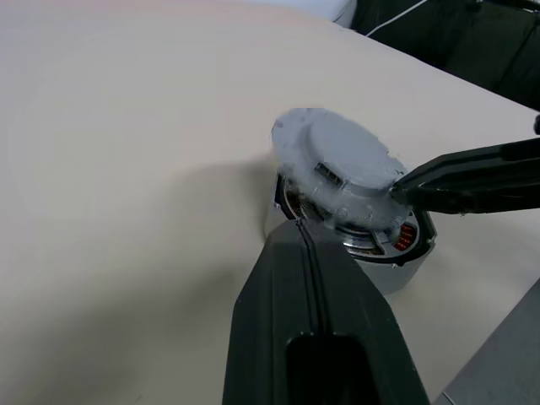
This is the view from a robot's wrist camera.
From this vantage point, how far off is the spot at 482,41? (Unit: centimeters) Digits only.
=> 92.4
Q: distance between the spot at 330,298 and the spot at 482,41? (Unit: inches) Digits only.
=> 45.2
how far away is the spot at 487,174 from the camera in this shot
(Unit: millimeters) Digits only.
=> 153
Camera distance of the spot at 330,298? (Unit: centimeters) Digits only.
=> 6.3
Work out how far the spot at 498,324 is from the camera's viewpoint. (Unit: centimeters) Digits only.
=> 17.2
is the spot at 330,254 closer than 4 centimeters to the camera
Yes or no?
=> no
